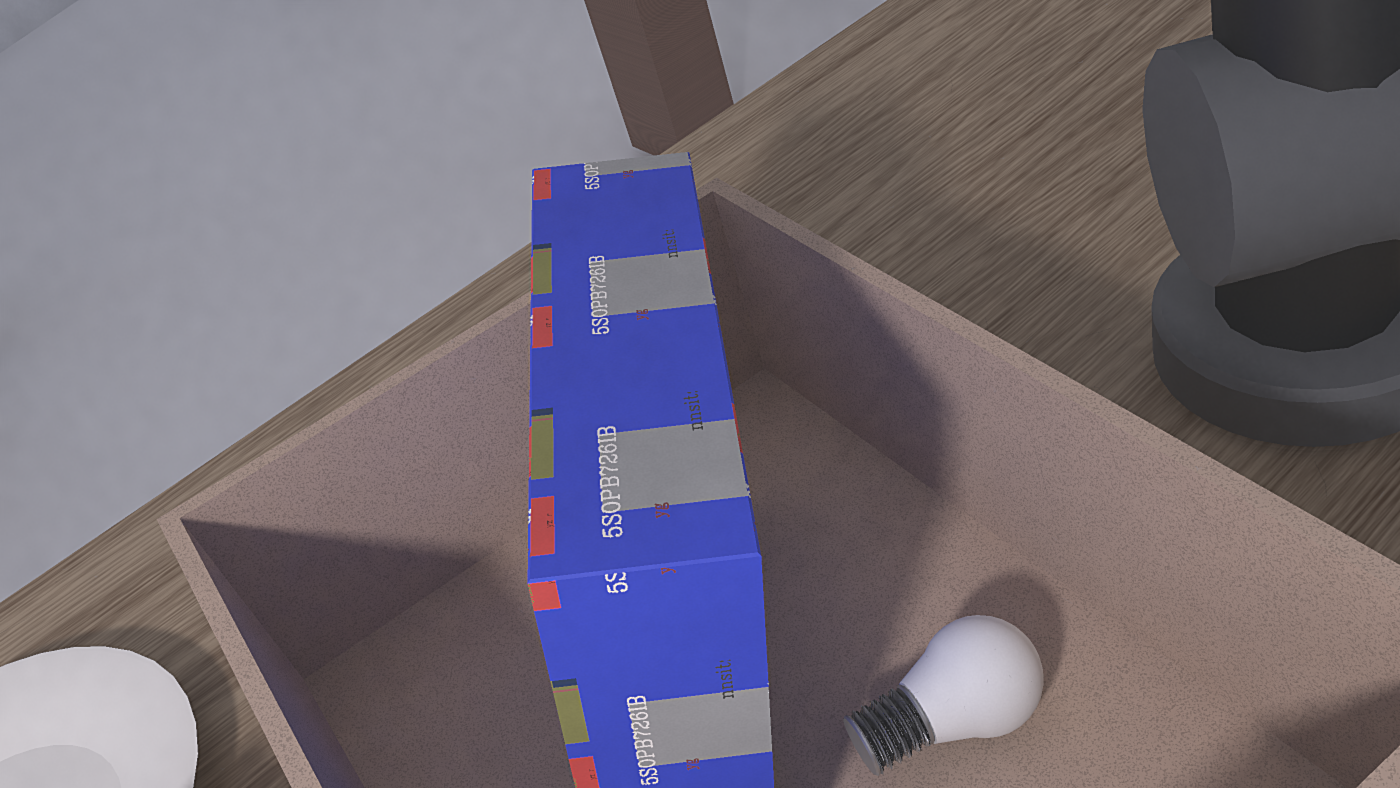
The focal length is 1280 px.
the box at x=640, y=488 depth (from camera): 364mm
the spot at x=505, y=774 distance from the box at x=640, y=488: 235mm
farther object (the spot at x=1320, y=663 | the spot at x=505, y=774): The spot at x=505, y=774
